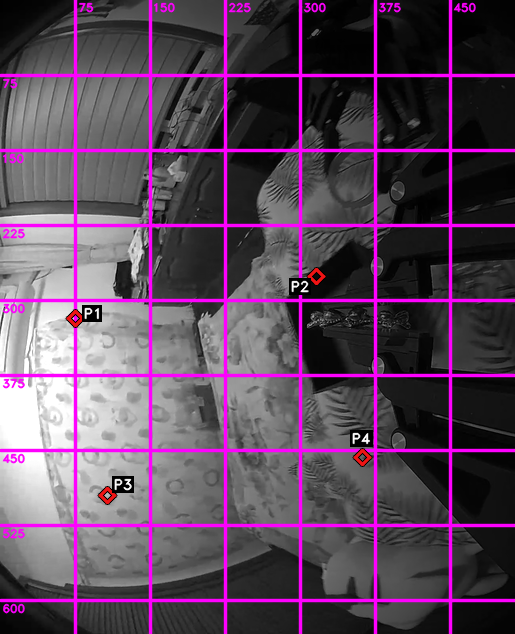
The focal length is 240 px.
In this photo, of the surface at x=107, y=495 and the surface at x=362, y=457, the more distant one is the surface at x=107, y=495.
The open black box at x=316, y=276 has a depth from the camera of 28.4 centimeters.
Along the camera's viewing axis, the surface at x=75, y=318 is 163.8 centimeters out.
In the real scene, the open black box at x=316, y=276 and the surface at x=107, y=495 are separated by 206.2 centimeters, point to point.
